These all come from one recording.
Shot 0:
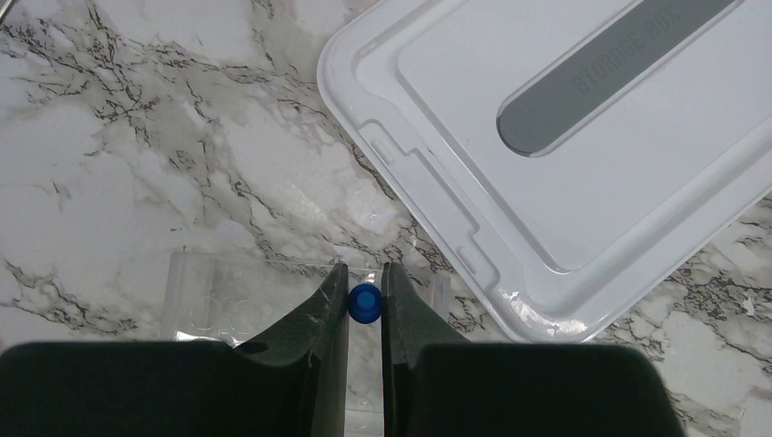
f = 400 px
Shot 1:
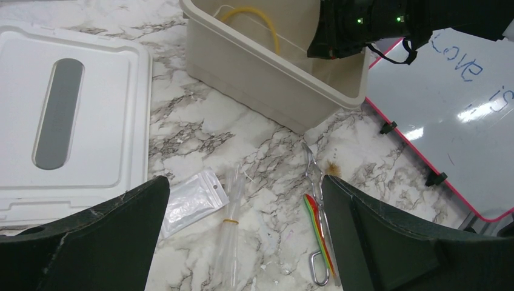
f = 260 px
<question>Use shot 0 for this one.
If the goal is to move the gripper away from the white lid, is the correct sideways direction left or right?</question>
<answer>Left.</answer>
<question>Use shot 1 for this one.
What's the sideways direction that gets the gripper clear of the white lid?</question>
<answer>Right.</answer>
